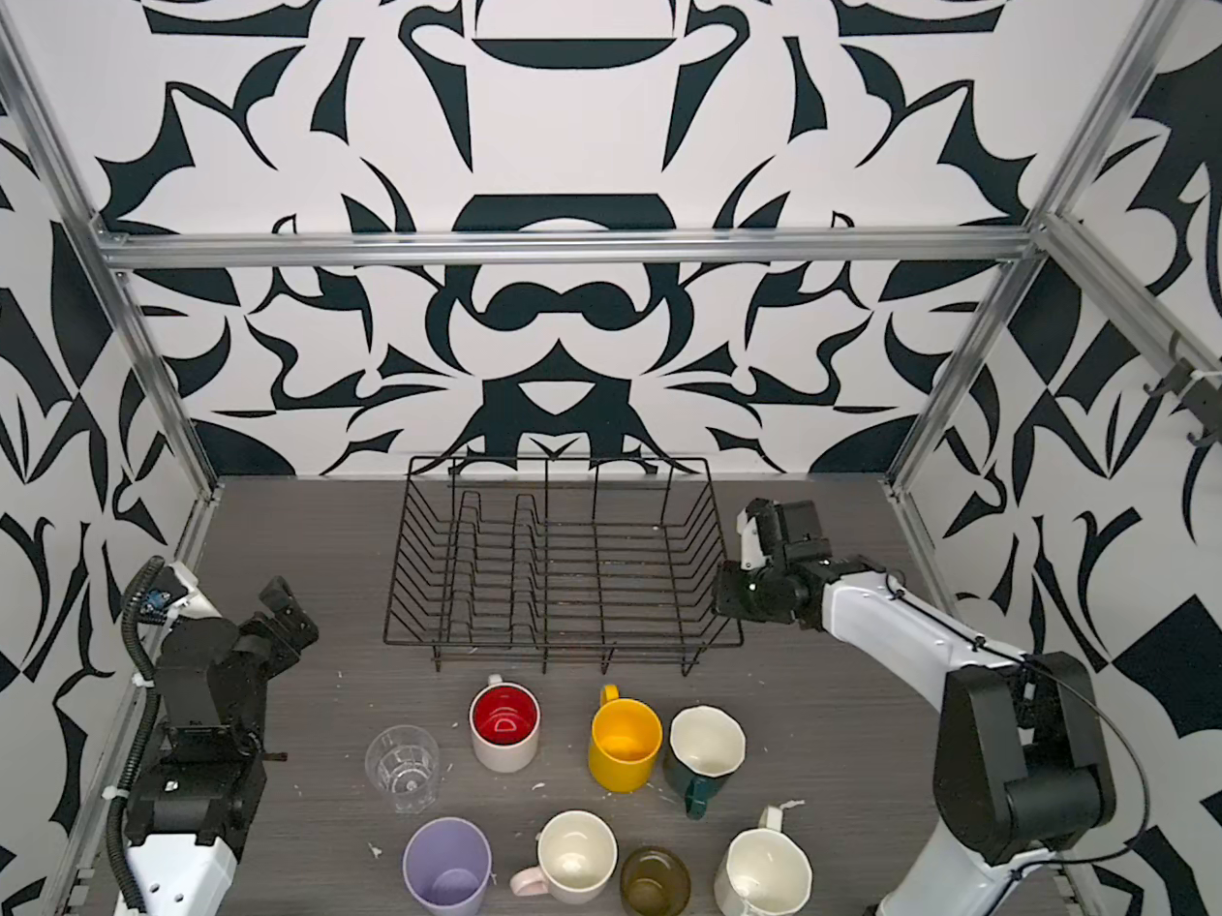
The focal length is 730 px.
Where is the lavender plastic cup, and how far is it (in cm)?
(447, 870), 83.4 cm
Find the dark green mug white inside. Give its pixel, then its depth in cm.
(709, 741), 85.4 cm
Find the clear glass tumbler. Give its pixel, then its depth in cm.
(402, 765), 91.0 cm
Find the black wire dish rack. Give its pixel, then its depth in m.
(545, 556), 1.103 m
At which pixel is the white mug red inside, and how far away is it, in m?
(504, 717), 0.937 m
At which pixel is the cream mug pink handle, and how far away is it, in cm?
(576, 851), 83.8 cm
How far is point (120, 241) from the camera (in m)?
0.941
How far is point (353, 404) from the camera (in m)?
1.172
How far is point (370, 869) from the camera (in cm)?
84.5
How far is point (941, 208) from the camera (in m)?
0.939
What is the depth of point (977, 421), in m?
1.077
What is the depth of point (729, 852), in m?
0.747
